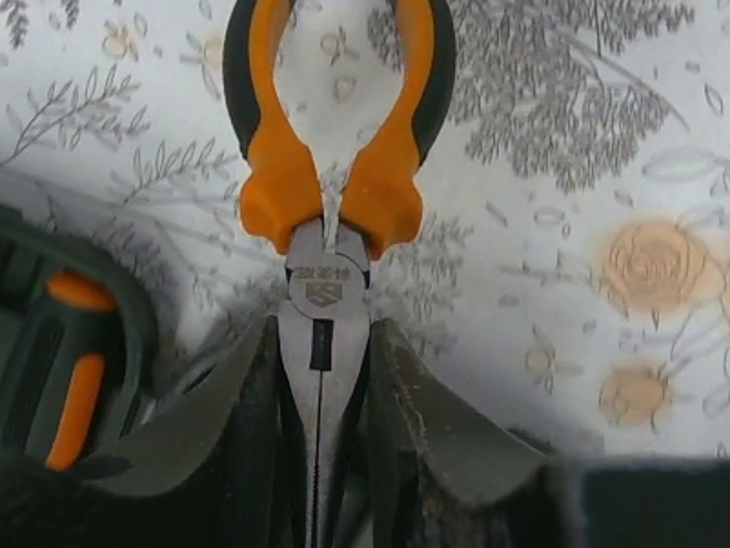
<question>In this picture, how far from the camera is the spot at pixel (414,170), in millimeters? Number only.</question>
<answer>154</answer>
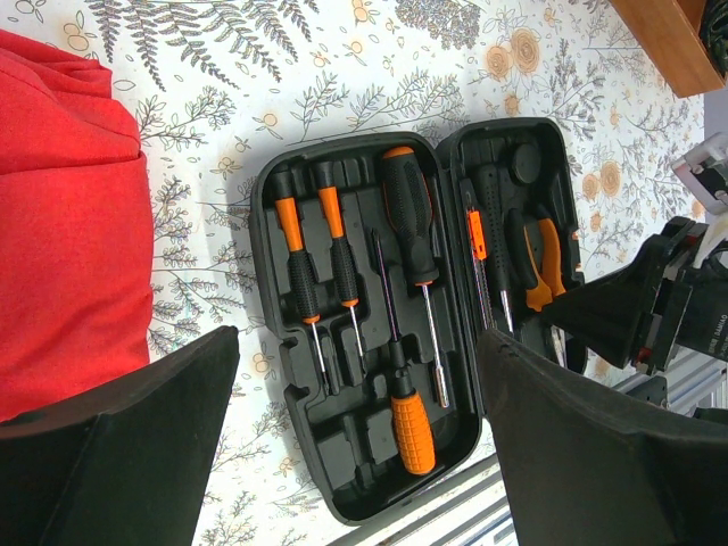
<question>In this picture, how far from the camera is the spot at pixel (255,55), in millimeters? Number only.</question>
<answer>273</answer>
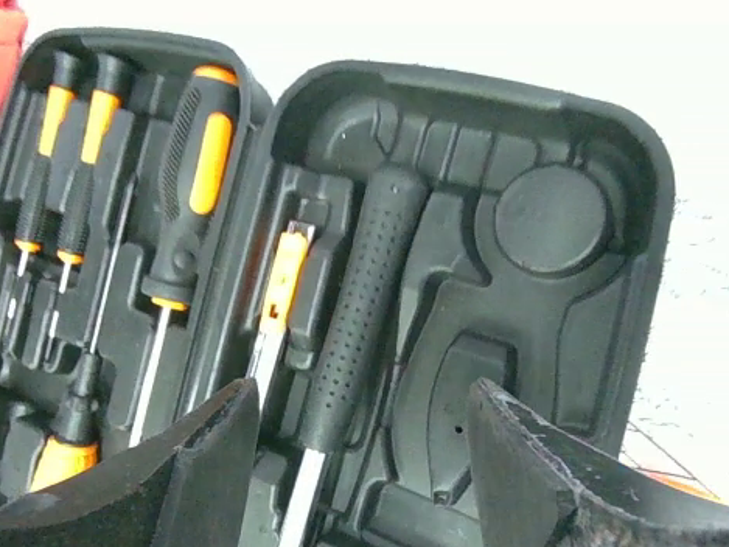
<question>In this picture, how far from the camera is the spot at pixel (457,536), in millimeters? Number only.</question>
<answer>210</answer>
